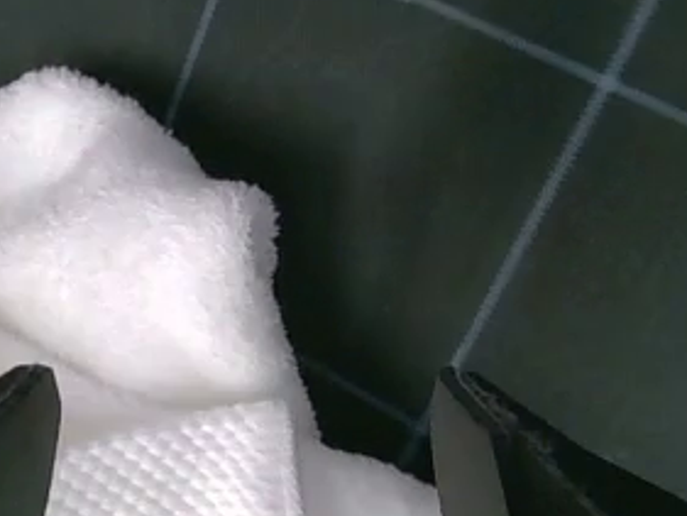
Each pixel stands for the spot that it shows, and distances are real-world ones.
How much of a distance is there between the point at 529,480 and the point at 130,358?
15.4cm

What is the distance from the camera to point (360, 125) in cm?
26.8

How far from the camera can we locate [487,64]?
0.254m

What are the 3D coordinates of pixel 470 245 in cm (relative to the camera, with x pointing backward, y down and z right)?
(-26.6, -0.3, 3.4)

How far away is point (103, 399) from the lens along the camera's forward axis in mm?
243

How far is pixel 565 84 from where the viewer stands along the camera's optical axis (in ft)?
0.816

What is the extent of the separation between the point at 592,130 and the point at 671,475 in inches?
3.69

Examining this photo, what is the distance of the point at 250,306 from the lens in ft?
0.764

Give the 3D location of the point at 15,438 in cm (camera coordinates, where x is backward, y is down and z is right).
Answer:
(-11.7, 2.3, -4.1)

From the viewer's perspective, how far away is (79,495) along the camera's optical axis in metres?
0.221

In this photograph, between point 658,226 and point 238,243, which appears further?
point 658,226

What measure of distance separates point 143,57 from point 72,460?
126mm

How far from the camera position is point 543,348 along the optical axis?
26.4 cm

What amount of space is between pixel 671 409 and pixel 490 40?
107mm

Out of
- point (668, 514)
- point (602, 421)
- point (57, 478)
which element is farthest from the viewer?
point (602, 421)

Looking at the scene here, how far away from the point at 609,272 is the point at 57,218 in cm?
14.4

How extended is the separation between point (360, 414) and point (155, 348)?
7.7 cm

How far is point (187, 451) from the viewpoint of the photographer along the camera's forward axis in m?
0.231

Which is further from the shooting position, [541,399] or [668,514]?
[541,399]

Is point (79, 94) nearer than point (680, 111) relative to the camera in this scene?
No

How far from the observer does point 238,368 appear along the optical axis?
0.236 metres

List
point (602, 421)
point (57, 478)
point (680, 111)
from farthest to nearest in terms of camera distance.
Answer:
point (602, 421) → point (680, 111) → point (57, 478)

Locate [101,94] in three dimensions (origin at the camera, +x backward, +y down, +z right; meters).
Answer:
(-0.263, -0.046, -0.068)
